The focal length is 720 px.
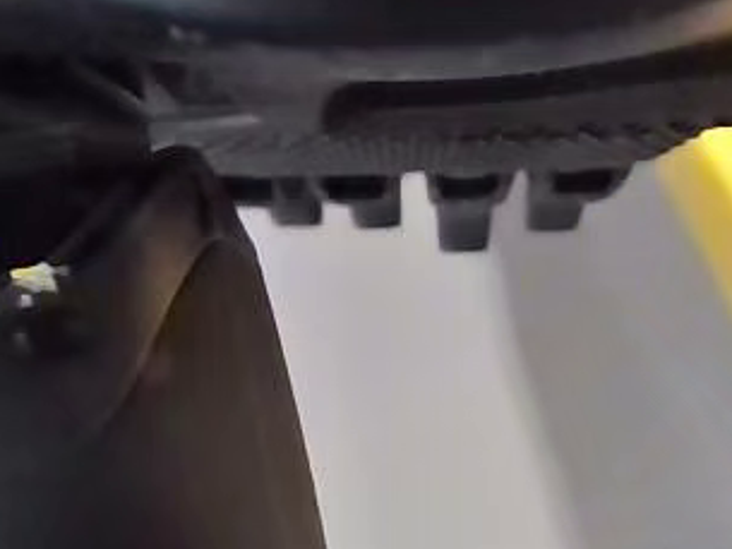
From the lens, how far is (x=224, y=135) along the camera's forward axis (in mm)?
81

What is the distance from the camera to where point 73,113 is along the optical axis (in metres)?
0.067

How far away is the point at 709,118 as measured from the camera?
81 mm

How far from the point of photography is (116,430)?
0.054m

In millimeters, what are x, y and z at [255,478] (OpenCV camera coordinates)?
(-11, 20, 69)

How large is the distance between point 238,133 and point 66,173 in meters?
0.020

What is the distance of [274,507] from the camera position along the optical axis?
0.238 ft

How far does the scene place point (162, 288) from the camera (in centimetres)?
6.2

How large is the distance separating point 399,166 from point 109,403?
0.051 meters

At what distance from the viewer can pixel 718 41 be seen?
0.066 meters

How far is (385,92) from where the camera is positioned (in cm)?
7.2

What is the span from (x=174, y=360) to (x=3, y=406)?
0.046 feet

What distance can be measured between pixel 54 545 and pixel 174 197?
0.106 feet

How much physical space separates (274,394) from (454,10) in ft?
0.140

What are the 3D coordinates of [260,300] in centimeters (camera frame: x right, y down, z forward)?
(-1.2, 0.3, 7.9)

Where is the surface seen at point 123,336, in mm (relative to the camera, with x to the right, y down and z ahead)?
(-19, 5, 56)

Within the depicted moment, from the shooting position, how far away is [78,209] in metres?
0.067
